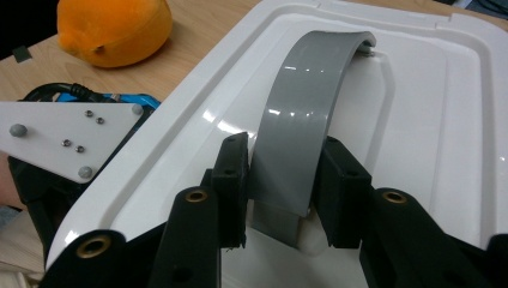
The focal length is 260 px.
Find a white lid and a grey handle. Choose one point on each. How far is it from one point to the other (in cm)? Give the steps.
White lid: pixel (419, 120), depth: about 13.1 cm
Grey handle: pixel (303, 129), depth: about 8.9 cm
Difference across the image: about 6.7 cm
Depth difference = 13.1 - 8.9 = 4.2 cm
Distance = sqrt(difference across the image^2 + depth difference^2) = sqrt(6.7^2 + 4.2^2) = 7.9 cm
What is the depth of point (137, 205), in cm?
13.1
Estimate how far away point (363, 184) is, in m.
0.070
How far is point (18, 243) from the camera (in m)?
0.242
